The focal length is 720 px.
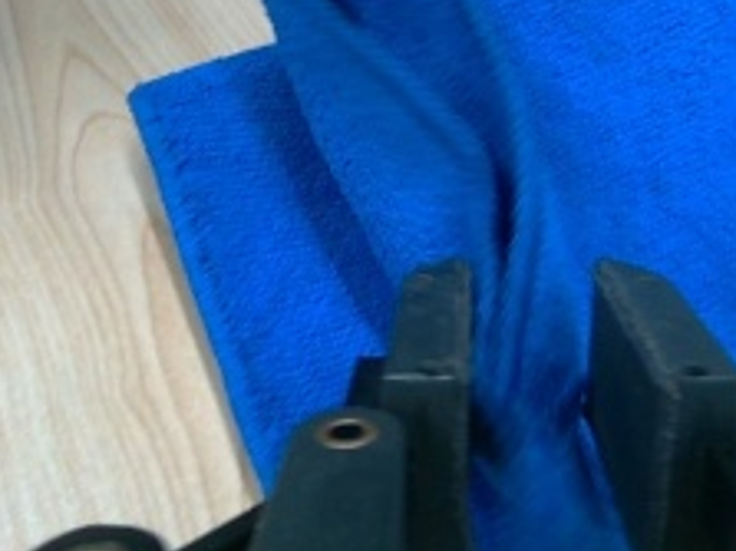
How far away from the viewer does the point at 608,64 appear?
159 millimetres

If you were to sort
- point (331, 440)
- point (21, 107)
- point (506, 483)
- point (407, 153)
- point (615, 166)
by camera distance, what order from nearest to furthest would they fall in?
point (331, 440), point (506, 483), point (407, 153), point (615, 166), point (21, 107)

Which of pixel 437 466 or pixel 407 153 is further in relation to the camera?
pixel 407 153

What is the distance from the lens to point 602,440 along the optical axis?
8.9 centimetres

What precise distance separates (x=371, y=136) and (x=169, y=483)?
0.246 ft

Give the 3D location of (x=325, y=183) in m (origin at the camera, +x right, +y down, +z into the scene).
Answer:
(-0.008, -0.019, 0.148)

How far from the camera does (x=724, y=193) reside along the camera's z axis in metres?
0.14

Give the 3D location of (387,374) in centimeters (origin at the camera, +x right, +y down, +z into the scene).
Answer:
(0.2, 1.0, 7.3)

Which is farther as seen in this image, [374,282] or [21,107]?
[21,107]

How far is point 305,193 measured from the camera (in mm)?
148

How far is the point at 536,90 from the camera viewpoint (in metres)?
0.16

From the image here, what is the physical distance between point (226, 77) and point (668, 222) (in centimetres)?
10.5

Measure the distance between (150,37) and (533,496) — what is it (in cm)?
18.1

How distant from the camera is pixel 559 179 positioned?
142mm

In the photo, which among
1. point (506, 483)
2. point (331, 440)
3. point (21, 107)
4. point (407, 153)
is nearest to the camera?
point (331, 440)

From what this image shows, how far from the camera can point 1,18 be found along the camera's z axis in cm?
22.8

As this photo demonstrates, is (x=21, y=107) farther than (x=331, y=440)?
Yes

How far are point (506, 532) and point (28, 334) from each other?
0.384 feet

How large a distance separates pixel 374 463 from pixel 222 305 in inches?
2.93

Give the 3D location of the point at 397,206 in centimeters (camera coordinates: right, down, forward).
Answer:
(0.5, -1.2, 12.0)

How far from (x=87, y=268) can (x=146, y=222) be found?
1.7cm

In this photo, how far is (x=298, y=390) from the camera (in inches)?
4.69

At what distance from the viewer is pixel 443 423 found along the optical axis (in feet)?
0.24
